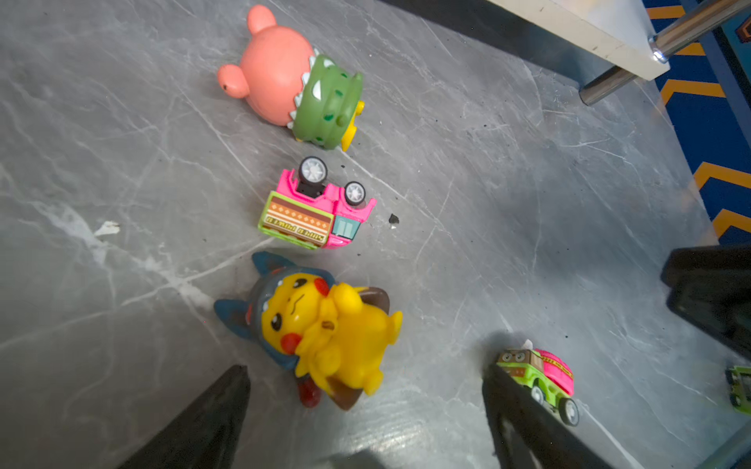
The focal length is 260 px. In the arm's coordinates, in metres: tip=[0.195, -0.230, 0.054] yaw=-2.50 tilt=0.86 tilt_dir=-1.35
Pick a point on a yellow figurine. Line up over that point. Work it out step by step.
Yellow figurine: at (325, 332)
Spot straight below the gripper: (361, 380)
Offset right in the image ≈ -0.012 m
Offset up in the image ≈ 0.015 m
Image right, in the arm's axes = (cos(yaw), sin(yaw)) = (cos(-2.50), sin(-2.50)) = (-0.801, -0.598)
Image up, in the arm's axes = (-sin(yaw), cos(yaw)) = (0.598, -0.801)
Move = offset right × image right + offset up × image up = -0.012 × (-0.801, -0.598) + 0.015 × (0.598, -0.801) = (0.019, -0.005) m
Target = tip + move = (0.195, -0.230) + (0.019, -0.005) = (0.214, -0.235) m
Length of the move = √(0.019² + (-0.005)²) = 0.01965 m
Lined up before the move (within 0.02 m)? 0.01965 < 0.02, so yes
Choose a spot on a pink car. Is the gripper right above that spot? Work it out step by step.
Pink car: at (317, 207)
Spot straight below the gripper: (361, 380)
Offset right in the image ≈ -0.015 m
Offset up in the image ≈ 0.066 m
Image right, in the arm's axes = (cos(yaw), sin(yaw)) = (cos(-2.50), sin(-2.50)) = (-0.801, -0.598)
Image up, in the arm's axes = (-sin(yaw), cos(yaw)) = (0.598, -0.801)
Move = offset right × image right + offset up × image up = -0.015 × (-0.801, -0.598) + 0.066 × (0.598, -0.801) = (0.051, -0.044) m
Target = tip + move = (0.195, -0.230) + (0.051, -0.044) = (0.246, -0.274) m
Length of the move = √(0.051² + (-0.044)²) = 0.067 m
Lined up (within 0.02 m)? 0.067 ≥ 0.02, so no
